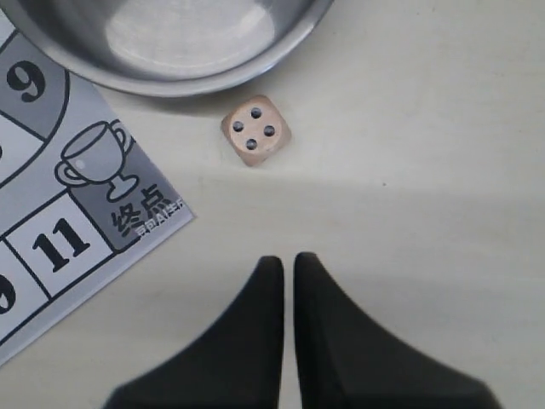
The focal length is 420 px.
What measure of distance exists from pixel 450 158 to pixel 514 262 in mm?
72

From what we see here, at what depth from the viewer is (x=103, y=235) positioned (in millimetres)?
245

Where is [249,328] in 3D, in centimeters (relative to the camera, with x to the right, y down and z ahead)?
(-0.4, 2.6, 7.7)

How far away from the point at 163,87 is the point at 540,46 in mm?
215

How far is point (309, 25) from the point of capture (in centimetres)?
19.7

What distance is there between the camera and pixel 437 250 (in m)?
0.248

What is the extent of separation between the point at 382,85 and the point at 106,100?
15.9 centimetres

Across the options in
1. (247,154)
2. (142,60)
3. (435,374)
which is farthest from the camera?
(142,60)

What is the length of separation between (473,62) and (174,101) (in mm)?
175

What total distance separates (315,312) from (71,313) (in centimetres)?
21.0

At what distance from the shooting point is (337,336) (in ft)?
0.240

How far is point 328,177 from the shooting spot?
24.6cm

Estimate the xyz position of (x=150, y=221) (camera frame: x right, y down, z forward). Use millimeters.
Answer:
(-71, 19, 244)

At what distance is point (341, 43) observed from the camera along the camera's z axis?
9.58 inches

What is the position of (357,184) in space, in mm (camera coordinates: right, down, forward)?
(50, -2, 246)

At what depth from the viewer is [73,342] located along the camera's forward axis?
9.68 inches

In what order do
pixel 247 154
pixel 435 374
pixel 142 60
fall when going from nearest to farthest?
pixel 435 374 → pixel 247 154 → pixel 142 60

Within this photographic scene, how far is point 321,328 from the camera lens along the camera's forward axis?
77 mm

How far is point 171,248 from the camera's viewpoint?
24.5 cm

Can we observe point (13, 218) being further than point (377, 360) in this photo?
Yes

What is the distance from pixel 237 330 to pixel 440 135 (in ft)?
0.678

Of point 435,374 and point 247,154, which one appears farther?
point 247,154

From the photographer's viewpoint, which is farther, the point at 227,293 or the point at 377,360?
the point at 227,293
